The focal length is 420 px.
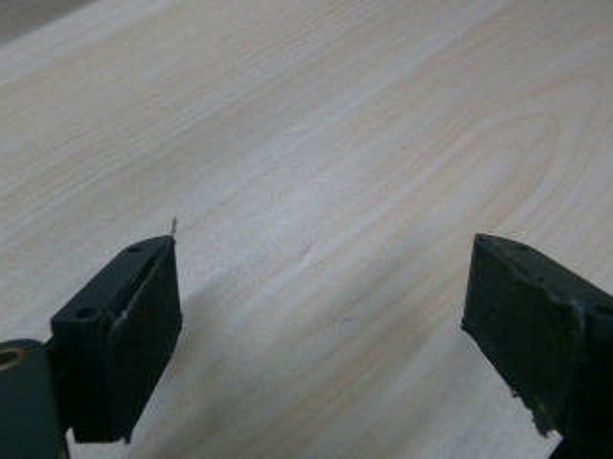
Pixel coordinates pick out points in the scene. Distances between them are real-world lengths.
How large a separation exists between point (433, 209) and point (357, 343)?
1.98 inches

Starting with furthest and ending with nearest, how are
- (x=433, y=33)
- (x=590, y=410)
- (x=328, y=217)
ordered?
(x=433, y=33) → (x=328, y=217) → (x=590, y=410)

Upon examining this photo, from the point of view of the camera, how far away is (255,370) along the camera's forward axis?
10.9 centimetres

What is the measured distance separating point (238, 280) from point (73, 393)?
0.06 meters

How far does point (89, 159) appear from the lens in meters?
0.13

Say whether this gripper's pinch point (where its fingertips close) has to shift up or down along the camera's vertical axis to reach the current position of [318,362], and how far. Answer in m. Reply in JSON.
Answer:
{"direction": "down", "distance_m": 0.028}

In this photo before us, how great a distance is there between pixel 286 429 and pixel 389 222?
6.7cm

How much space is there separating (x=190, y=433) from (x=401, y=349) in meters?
0.06

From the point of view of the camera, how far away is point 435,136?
5.76 inches

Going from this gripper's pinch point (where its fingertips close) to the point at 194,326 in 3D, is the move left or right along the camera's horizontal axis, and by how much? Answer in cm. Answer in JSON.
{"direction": "left", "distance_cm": 3.6}

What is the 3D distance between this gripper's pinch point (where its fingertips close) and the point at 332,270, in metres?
0.01

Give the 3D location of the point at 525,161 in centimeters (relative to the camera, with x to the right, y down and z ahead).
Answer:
(7.6, -2.4, 14.6)

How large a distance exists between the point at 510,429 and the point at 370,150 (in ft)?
0.30

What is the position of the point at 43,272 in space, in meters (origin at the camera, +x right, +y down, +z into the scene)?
(-0.074, 0.012, 0.113)

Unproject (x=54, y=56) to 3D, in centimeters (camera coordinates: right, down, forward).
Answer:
(-8.9, -6.1, 14.3)

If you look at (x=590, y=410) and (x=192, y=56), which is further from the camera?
(x=192, y=56)

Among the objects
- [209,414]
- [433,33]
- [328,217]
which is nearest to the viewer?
[209,414]

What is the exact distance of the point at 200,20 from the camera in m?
0.16

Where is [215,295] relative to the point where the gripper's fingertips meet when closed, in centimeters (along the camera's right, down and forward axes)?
(-3.1, 1.1, 0.2)

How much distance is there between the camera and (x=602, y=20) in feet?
0.59

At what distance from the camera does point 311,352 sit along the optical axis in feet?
0.37

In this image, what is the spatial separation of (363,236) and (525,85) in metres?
0.09

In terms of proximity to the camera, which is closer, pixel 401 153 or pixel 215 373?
pixel 215 373

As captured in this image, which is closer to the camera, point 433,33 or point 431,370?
point 431,370

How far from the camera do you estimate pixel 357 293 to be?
0.12 metres

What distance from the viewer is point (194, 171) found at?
0.13m

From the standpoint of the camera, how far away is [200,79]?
0.476 ft
